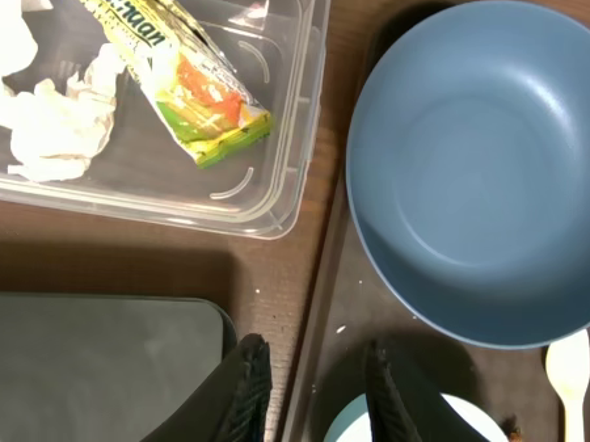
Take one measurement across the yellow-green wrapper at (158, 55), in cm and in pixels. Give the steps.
Physical size: about 4.9 cm
Opposite edges: (133, 76), (198, 25)
Size in pixels = sqrt((198 - 133)^2 + (76 - 25)^2) = 83 px
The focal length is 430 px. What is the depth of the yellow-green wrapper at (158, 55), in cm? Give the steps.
Distance from the camera = focal length * physical size / size in pixels = 430 * 4.9 / 83 = 25.4 cm
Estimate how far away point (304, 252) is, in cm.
27.6
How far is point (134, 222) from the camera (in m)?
0.259
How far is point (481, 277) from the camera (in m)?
0.288
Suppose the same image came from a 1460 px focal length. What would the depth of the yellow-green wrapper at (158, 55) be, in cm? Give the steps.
Distance from the camera = focal length * physical size / size in pixels = 1460 * 4.9 / 83 = 86.2 cm
